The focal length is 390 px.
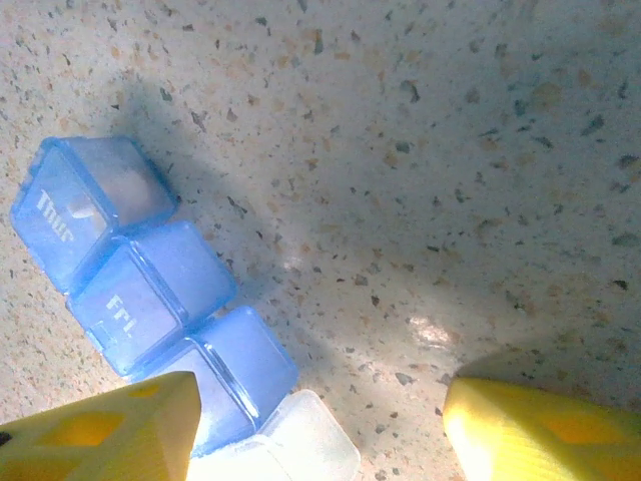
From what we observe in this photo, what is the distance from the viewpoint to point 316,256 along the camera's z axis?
0.095 meters

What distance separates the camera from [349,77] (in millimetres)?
79

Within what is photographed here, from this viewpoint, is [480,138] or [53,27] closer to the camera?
[480,138]

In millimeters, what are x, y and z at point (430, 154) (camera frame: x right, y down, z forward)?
(21, -18, 77)

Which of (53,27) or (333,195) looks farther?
(53,27)

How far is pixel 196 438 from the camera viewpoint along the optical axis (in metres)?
0.102

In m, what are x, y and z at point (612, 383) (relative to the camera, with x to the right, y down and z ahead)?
(0.056, 0.027, 0.075)

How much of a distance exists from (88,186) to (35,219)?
0.026 metres

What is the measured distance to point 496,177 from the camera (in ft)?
0.239

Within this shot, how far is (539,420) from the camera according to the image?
68 mm

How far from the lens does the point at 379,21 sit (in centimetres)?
7.4

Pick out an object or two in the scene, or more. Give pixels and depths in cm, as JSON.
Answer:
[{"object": "pill box", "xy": [151, 291], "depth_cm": 9.3}]

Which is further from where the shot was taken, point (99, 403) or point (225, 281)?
point (225, 281)

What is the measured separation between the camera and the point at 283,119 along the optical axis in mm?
89

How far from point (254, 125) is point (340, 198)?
0.027 meters

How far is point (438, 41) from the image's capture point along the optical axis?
2.77 inches

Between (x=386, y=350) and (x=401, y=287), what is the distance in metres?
0.018

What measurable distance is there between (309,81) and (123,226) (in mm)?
55
